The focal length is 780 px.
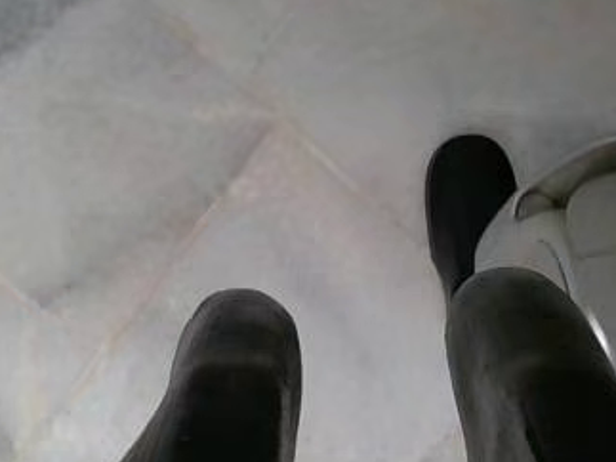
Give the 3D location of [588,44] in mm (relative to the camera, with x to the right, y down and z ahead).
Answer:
(211, -139, 590)

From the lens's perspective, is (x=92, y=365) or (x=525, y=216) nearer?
(x=525, y=216)

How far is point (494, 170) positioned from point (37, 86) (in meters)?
0.365

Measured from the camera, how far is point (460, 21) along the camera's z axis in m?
0.598

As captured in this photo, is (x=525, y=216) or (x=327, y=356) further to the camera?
(x=327, y=356)

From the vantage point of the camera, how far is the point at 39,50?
626mm

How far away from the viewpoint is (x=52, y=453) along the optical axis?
656mm

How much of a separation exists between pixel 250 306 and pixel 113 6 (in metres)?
0.571

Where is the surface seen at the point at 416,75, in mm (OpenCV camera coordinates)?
(83, -118, 604)

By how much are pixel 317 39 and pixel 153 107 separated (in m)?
0.139

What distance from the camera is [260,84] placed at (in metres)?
0.614

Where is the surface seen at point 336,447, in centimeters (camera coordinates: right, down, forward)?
(2.4, 17.9, 63.3)

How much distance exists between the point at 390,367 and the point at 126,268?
22.9 cm

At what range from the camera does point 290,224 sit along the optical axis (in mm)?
621

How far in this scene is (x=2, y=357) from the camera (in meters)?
0.652

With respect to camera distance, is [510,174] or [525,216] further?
[510,174]

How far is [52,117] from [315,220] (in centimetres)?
22.5

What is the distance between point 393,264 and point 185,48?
23.4 centimetres

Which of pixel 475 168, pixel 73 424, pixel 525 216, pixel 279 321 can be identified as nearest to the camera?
pixel 279 321

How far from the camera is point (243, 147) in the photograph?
24.37 inches

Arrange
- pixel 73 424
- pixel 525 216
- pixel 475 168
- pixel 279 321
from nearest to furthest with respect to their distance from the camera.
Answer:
pixel 279 321, pixel 525 216, pixel 475 168, pixel 73 424

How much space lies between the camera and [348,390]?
628mm

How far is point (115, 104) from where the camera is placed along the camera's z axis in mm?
624
